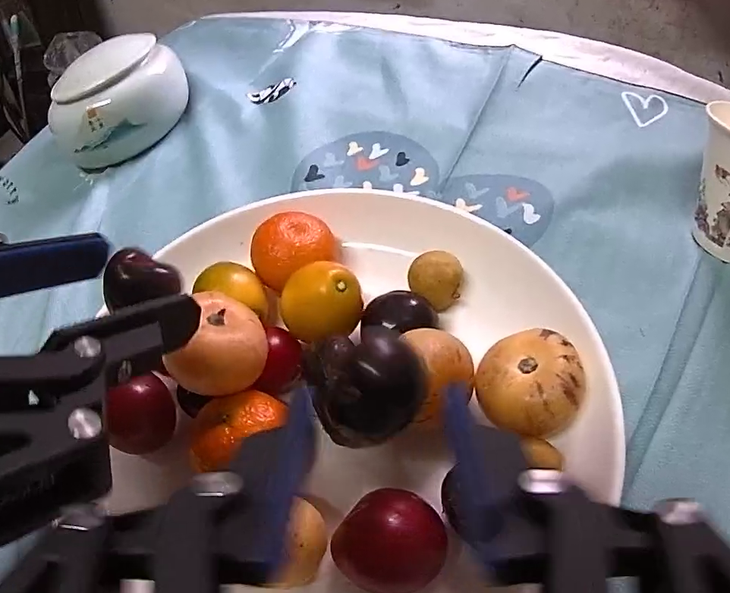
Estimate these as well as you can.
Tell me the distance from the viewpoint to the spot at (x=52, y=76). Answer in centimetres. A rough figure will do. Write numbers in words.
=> Ninety-two centimetres.
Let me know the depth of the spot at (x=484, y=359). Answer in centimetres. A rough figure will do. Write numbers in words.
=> Nineteen centimetres.
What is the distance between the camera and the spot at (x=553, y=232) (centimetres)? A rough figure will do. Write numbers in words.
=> Twenty-five centimetres.
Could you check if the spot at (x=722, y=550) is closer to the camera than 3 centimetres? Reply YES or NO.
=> NO.
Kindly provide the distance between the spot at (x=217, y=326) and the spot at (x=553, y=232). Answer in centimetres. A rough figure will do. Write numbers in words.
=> Nineteen centimetres.
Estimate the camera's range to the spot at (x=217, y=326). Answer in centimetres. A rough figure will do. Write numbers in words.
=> Seventeen centimetres.
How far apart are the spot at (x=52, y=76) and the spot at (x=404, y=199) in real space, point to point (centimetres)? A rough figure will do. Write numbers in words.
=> One hundred twenty centimetres.
